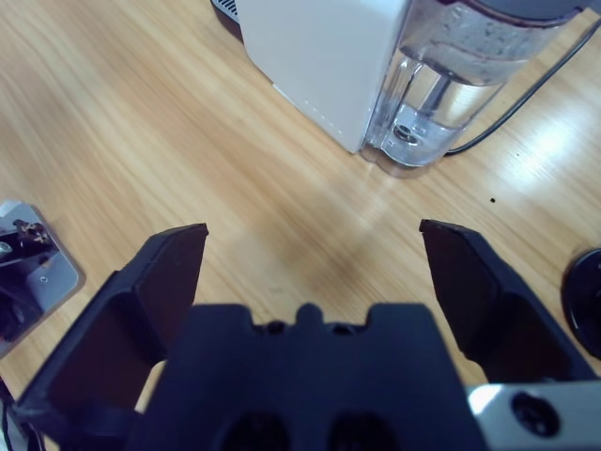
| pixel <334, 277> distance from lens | 10.1 inches. |
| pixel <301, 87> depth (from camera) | 10.7 inches. |
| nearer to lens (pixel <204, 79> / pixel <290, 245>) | Pixel <290, 245>. |
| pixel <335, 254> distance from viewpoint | 10.4 inches. |
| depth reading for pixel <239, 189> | 10.9 inches. |
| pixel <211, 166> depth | 11.2 inches. |
